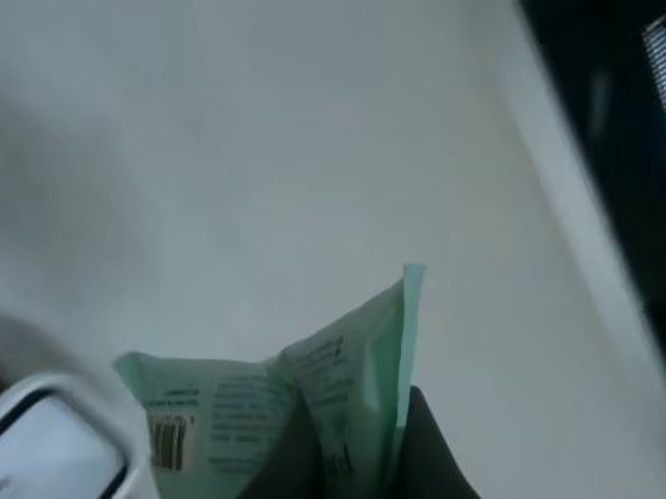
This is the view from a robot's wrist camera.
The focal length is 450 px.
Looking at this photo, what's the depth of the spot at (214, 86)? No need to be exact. About 0.23 m.
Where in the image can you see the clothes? Not visible.
